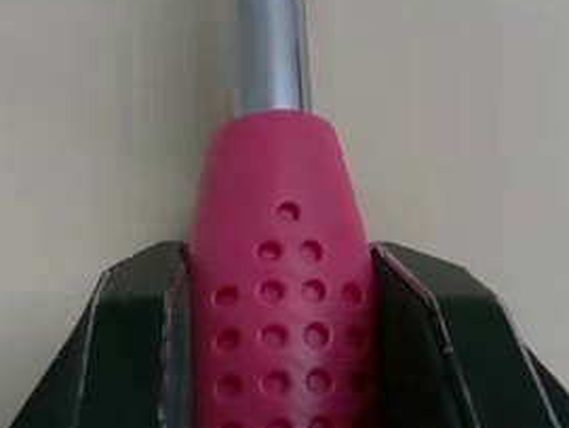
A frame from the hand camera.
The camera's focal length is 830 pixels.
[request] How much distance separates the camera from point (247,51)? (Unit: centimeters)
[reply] Approximately 10.4 cm.
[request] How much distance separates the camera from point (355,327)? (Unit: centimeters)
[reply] Approximately 8.3 cm.
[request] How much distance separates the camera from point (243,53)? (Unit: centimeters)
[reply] Approximately 10.4 cm.
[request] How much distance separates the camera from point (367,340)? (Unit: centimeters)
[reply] Approximately 8.3 cm.
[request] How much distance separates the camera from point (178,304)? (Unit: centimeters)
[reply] Approximately 7.3 cm.
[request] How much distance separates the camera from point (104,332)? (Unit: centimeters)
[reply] Approximately 6.7 cm.
